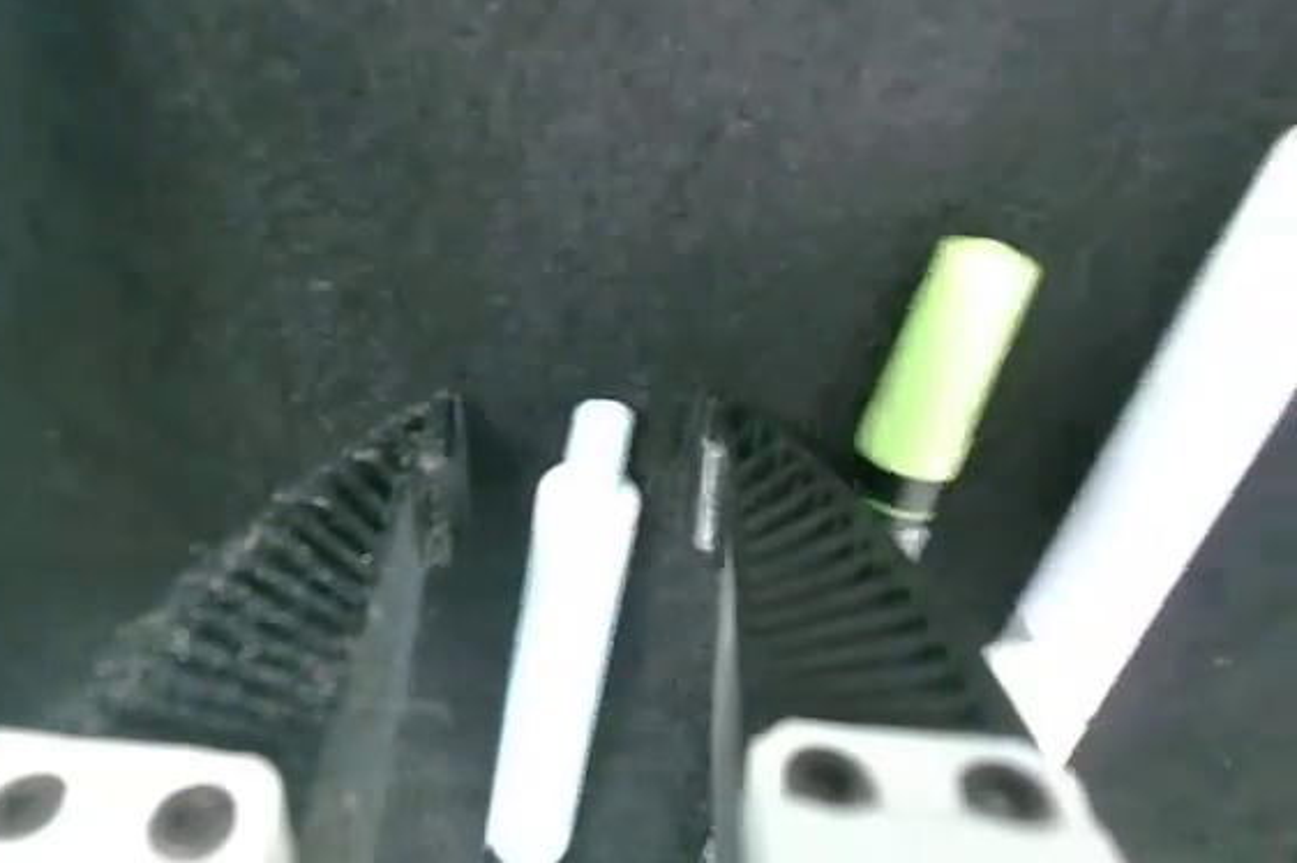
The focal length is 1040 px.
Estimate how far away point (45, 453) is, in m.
0.131
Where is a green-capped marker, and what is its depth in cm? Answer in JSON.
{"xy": [940, 365], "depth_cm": 11.5}
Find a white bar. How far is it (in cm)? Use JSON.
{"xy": [1159, 471], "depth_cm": 11.8}
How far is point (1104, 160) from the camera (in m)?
0.113
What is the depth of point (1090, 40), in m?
0.108
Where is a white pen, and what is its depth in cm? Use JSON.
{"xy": [571, 633], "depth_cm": 13.1}
